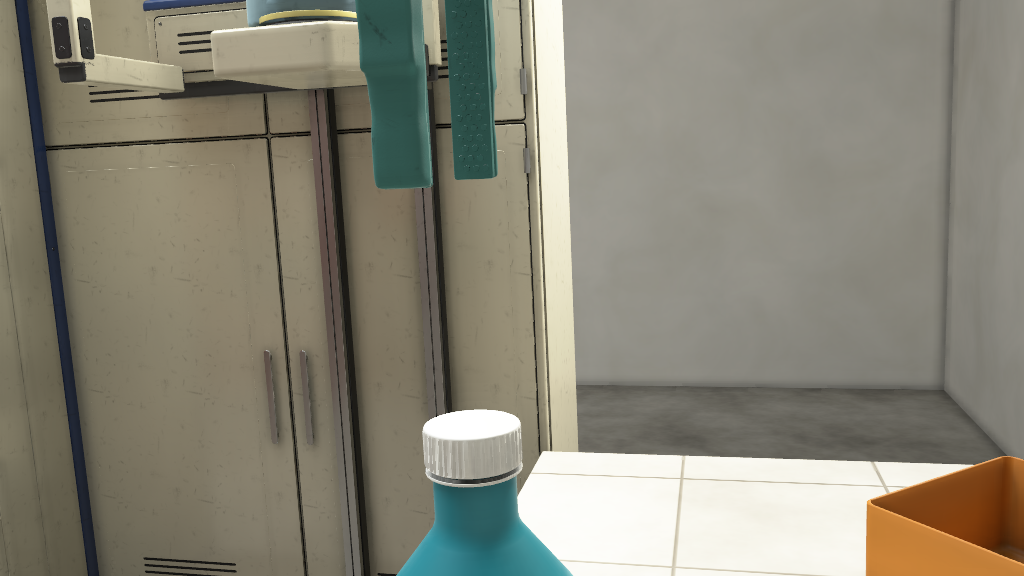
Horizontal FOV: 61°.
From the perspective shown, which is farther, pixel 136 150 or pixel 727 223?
pixel 727 223

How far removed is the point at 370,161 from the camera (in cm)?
116.7

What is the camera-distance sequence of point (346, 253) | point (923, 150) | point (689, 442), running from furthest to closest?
point (923, 150) → point (689, 442) → point (346, 253)

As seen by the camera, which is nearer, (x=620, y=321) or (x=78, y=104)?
(x=78, y=104)

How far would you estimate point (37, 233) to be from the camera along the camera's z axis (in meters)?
1.263

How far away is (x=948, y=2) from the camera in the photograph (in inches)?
114.46

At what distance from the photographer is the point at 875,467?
3.311ft

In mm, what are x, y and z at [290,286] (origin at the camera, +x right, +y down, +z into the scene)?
(-314, -2, 1224)

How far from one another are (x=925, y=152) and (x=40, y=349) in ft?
9.170

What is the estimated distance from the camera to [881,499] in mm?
705

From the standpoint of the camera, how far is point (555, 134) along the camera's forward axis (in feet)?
4.087

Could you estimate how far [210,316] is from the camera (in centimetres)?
125.9

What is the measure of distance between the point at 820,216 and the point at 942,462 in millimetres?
1019

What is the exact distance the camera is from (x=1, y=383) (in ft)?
3.924

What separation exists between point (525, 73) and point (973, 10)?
7.290 ft

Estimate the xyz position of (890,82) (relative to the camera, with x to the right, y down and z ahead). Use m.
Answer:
(1.307, -0.710, 2.985)

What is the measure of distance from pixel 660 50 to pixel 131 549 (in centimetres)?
246.7

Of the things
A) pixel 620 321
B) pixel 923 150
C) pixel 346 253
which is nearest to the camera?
pixel 346 253

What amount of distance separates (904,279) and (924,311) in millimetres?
135

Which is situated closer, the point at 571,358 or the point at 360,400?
the point at 360,400

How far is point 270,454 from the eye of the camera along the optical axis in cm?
127.4

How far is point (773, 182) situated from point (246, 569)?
2396 millimetres

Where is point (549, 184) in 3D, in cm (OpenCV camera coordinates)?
(5.2, -14.3, 119.5)
